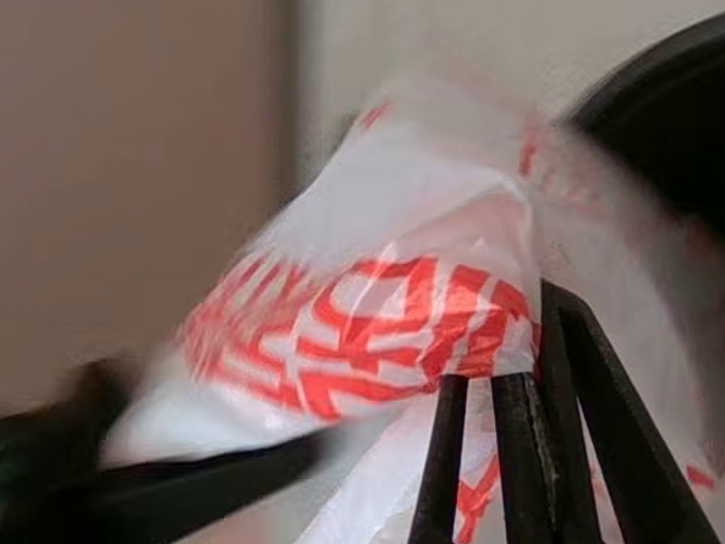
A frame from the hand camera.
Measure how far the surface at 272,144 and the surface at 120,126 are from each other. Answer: 5.9 in
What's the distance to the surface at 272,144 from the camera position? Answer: 32.3 in
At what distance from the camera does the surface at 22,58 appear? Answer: 26.8 in
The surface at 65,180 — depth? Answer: 28.1 in
